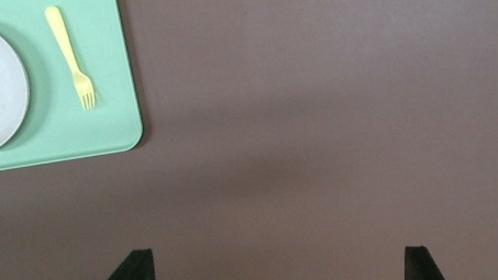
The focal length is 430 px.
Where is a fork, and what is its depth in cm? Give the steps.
Pixel: (69, 56)
Endpoints: (50, 5), (92, 108)
Span in pixels = √((92 − 50)² + (108 − 5)²) = 111 px
Physical span ≈ 16.0 cm
Depth = focal length × physical span ÷ span in pixels = 430 × 16.0 ÷ 111 = 62.0 cm
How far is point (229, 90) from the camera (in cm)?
61.1
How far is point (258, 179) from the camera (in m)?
0.622
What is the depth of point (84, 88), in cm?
62.0
